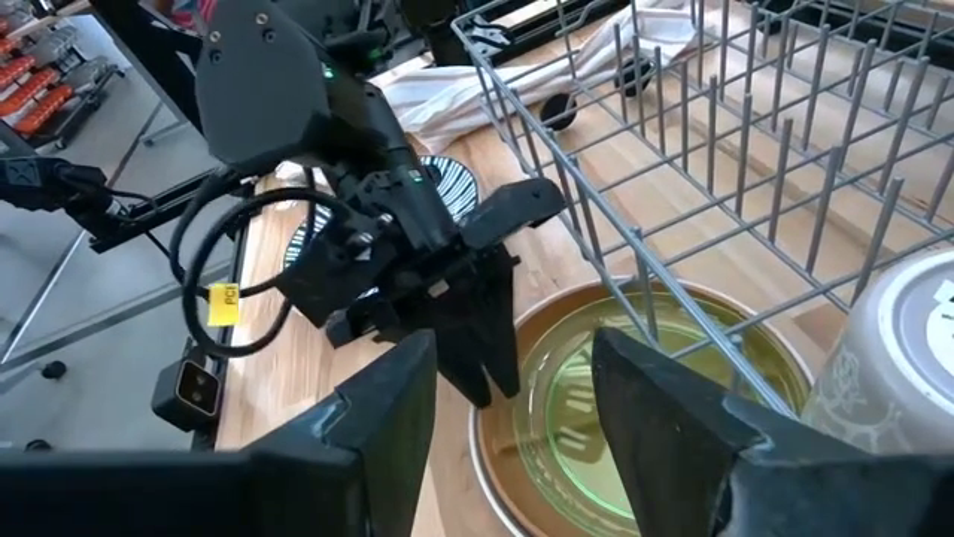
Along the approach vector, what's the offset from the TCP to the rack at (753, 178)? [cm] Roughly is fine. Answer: The rack at (753, 178) is 32 cm ahead.
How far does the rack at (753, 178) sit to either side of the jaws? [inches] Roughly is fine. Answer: Something like 9 in to the right.
